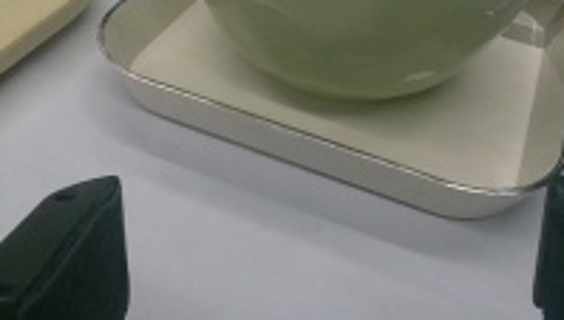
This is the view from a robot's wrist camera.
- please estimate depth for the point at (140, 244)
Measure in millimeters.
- That's 164 millimeters.
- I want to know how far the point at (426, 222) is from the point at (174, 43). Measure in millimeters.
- About 111 millimeters, straight-line.
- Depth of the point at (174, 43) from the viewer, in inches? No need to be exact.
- About 9 inches.
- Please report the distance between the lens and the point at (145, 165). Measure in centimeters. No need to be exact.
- It's 18 centimeters away.
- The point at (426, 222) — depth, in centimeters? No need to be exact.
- Close to 18 centimeters.
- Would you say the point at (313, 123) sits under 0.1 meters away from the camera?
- No
